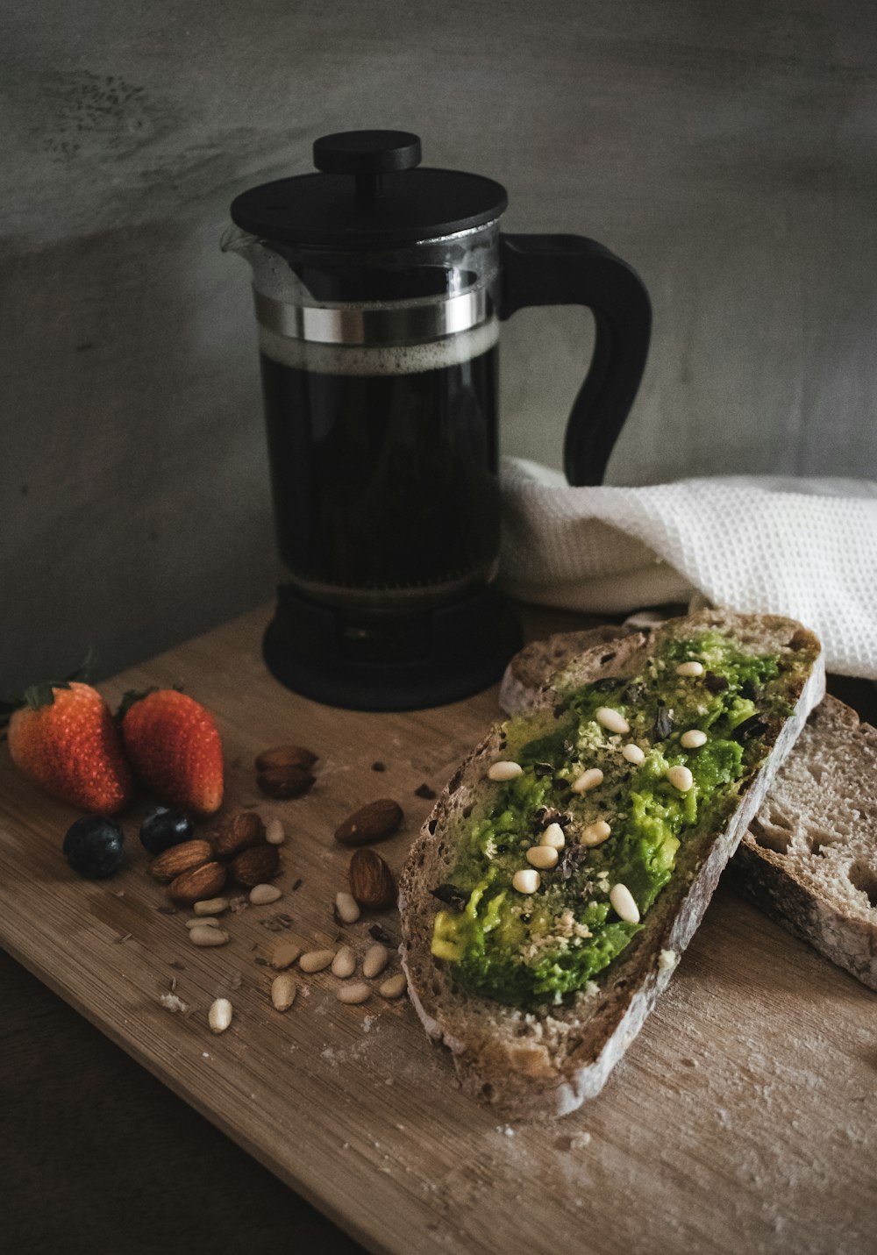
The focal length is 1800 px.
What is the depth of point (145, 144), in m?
0.638
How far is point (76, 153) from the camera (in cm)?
62.3
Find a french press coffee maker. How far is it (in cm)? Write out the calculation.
Pixel: (404, 412)
Edge pixels: (389, 708), (419, 140)
Span in the image = √((419 − 389)² + (708 − 140)²) = 569 px
Physical span ≈ 19.6 cm
Depth = focal length × physical span / span in the image = 1800 × 19.6 / 569 = 62.0 cm
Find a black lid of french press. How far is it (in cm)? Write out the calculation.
Pixel: (367, 196)
Edge pixels: (231, 206), (502, 188)
Span in the image = √((502 − 231)² + (206 − 188)²) = 272 px
Physical span ≈ 8.7 cm
Depth = focal length × physical span / span in the image = 1800 × 8.7 / 272 = 57.6 cm
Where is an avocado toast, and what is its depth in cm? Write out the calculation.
Pixel: (596, 849)
Edge pixels: (457, 1067), (746, 615)
Span in the image = √((746 − 457)² + (1067 − 615)²) = 536 px
Physical span ≈ 16.1 cm
Depth = focal length × physical span / span in the image = 1800 × 16.1 / 536 = 54.1 cm
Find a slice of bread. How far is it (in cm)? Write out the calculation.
Pixel: (644, 968)
Edge pixels: (471, 1092), (757, 617)
Span in the image = √((757 − 471)² + (1092 − 617)²) = 554 px
Physical span ≈ 15.8 cm
Depth = focal length × physical span / span in the image = 1800 × 15.8 / 554 = 51.3 cm
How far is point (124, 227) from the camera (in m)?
0.645
